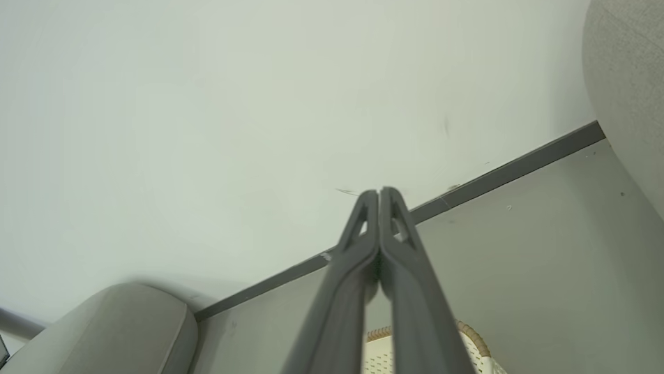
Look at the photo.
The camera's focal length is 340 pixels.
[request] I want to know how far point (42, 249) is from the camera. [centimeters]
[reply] Approximately 105.7 cm.
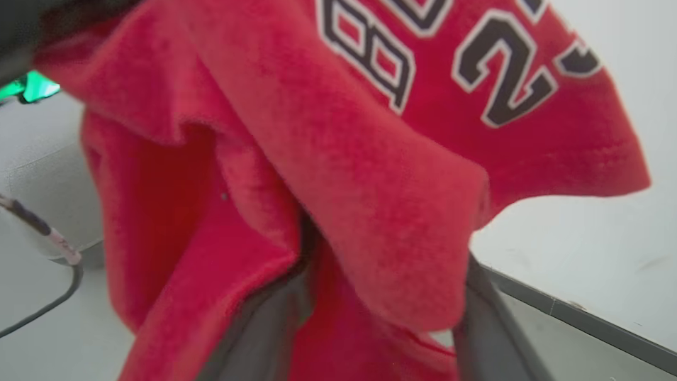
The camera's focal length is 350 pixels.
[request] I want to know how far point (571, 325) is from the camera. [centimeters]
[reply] Approximately 59.6 cm.
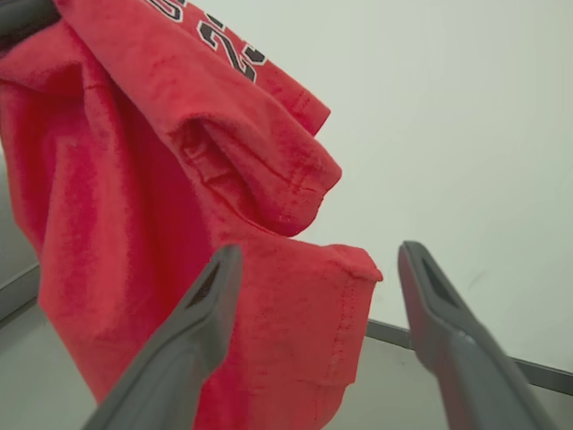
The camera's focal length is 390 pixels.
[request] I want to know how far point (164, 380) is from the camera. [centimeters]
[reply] Approximately 6.9 cm.
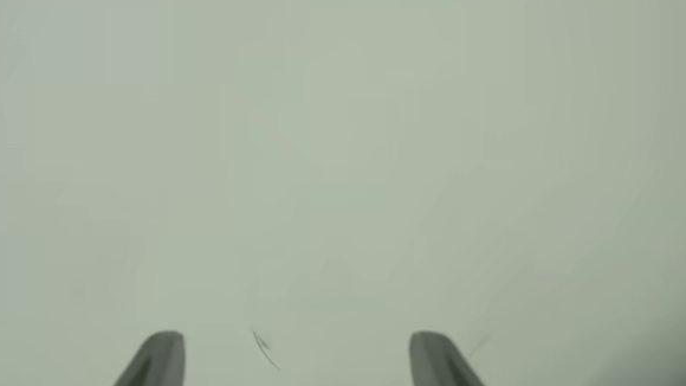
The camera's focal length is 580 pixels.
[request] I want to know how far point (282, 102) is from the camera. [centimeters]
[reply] Approximately 52.2 cm.
